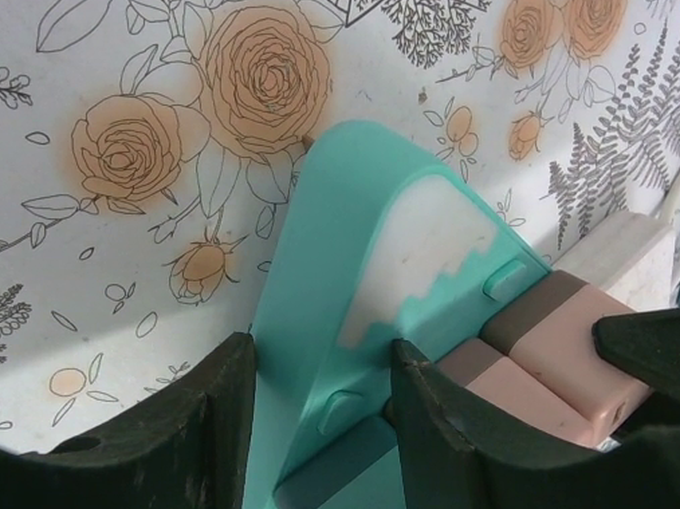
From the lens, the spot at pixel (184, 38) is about 12.8 cm away.
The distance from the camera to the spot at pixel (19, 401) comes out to 13.3 cm.
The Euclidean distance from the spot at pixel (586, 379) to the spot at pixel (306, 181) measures 9.9 cm.
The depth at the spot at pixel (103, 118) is 12.3 cm.
